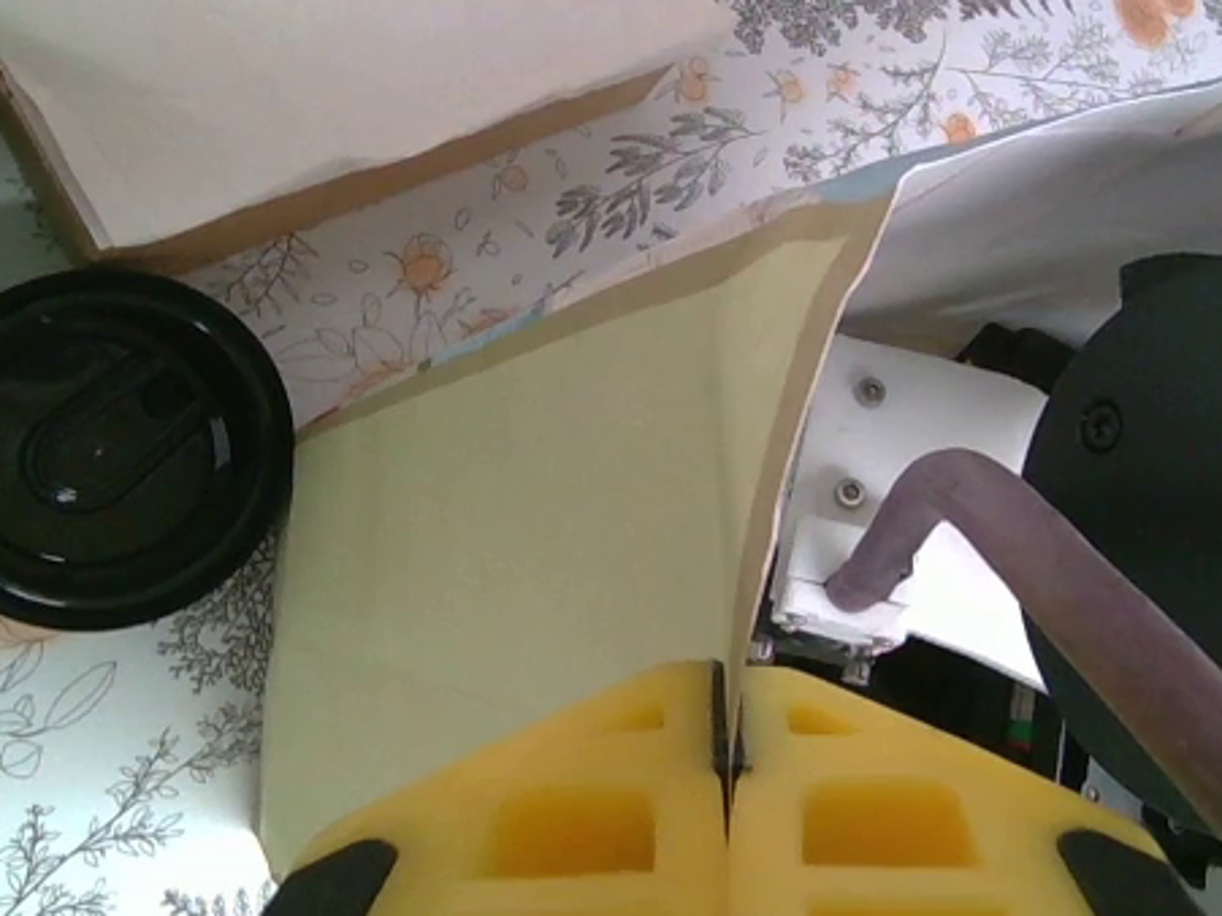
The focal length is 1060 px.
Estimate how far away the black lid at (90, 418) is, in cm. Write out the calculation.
True span ≈ 9.1 cm
Opposite edges: (90, 269), (90, 627)
Span in pixels = 627 − 269 = 358 px
Depth = focal length × true span / span in pixels = 1060 × 9.1 / 358 = 26.9 cm
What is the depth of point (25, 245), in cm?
29.8
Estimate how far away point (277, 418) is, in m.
0.287
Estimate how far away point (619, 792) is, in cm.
7.1
